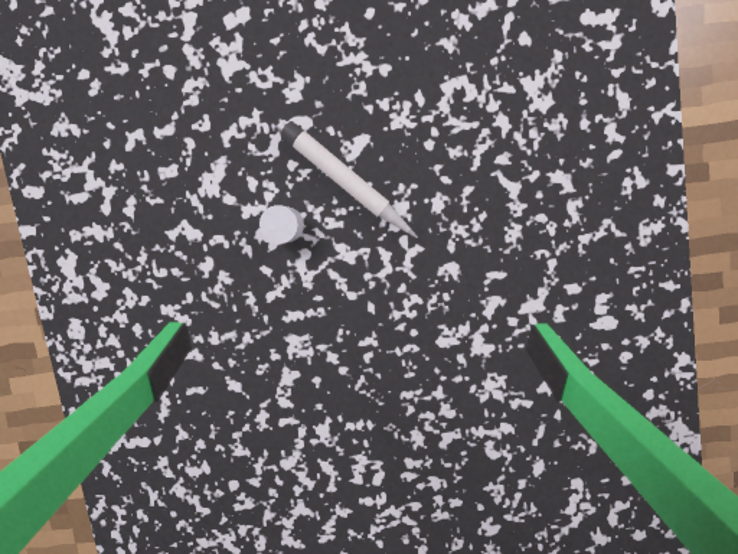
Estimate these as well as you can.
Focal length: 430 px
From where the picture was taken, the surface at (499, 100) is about 0.232 metres away.
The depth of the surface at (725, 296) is 0.242 metres.
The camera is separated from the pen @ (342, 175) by 0.228 metres.
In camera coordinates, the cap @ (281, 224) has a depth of 0.223 metres.
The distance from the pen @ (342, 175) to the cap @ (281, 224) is 0.042 metres.
